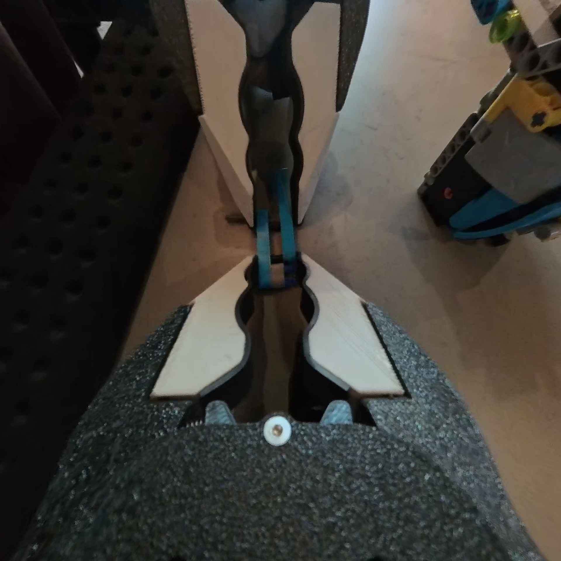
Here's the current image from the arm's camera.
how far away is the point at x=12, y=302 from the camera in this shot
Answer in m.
0.138 meters.

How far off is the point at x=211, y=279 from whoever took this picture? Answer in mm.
156 millimeters.

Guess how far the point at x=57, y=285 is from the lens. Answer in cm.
14.0 centimeters.

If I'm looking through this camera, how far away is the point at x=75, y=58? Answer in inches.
13.1 inches.

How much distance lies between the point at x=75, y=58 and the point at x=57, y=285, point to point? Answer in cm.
40.1 centimeters.

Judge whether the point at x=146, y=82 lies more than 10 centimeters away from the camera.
Yes.

